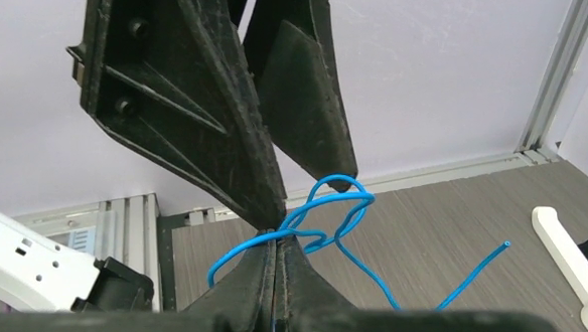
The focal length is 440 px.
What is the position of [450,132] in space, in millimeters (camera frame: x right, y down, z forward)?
(290, -62, 819)

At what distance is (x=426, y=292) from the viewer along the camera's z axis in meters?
0.560

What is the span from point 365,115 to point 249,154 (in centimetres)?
62.6

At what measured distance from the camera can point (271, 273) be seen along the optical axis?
0.102 m

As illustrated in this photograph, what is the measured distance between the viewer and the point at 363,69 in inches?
27.33

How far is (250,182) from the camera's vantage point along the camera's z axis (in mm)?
143

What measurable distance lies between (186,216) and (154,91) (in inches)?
23.00

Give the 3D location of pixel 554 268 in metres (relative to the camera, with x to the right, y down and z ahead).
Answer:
(0.354, 0.139, 0.590)

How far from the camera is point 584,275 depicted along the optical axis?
1.814ft

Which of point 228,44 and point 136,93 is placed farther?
point 136,93

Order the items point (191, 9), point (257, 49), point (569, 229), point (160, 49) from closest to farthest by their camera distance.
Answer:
point (191, 9) < point (160, 49) < point (257, 49) < point (569, 229)

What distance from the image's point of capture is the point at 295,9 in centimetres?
17.1

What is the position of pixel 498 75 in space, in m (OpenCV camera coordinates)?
(0.356, -0.156, 0.772)

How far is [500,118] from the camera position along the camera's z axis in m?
0.831

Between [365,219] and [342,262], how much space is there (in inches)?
3.76

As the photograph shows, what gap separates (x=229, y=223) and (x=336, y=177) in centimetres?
51.5

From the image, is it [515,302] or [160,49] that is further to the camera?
[515,302]

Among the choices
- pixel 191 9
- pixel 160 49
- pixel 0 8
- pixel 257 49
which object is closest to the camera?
pixel 191 9

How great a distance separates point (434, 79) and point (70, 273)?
613 mm

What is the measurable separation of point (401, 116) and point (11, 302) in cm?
62.6

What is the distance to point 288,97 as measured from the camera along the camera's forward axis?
0.597 feet

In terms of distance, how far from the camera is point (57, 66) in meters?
0.568

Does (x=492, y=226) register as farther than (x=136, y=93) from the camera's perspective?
Yes
